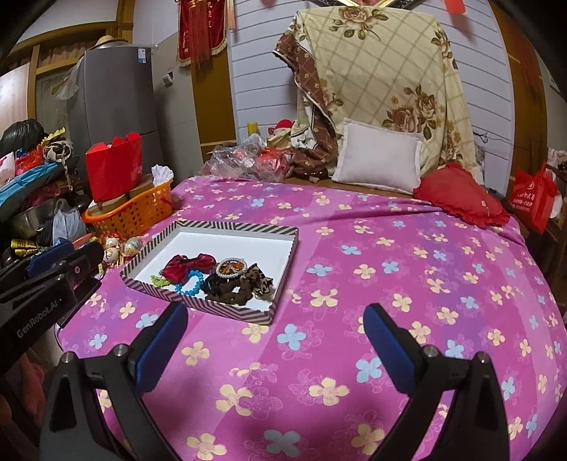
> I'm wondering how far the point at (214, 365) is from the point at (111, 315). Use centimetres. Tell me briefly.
Roughly 24.3cm.
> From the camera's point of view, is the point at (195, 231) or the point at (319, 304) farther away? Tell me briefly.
The point at (195, 231) is further.
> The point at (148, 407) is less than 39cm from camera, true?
Yes.
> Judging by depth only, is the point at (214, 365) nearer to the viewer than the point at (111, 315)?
Yes.
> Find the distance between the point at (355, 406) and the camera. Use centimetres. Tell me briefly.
Depth: 18.0cm.
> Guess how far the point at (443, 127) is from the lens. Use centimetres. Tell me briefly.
Depth: 64.9cm.
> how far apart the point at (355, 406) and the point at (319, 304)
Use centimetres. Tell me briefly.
The distance is about 17.0cm.
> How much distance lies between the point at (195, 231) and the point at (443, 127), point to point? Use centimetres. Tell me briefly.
Just about 109.9cm.
